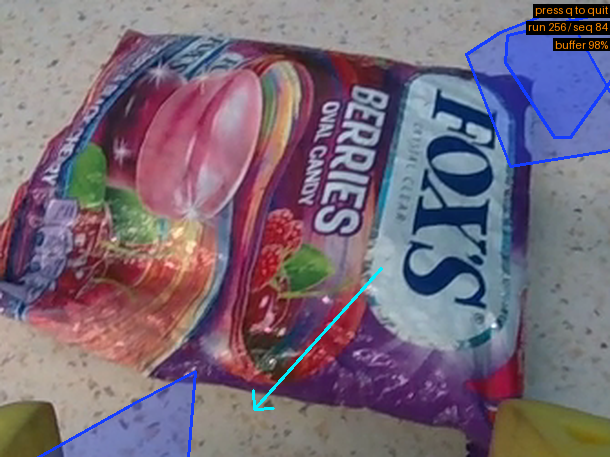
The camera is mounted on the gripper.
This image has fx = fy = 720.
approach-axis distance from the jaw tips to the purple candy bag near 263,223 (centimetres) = 9
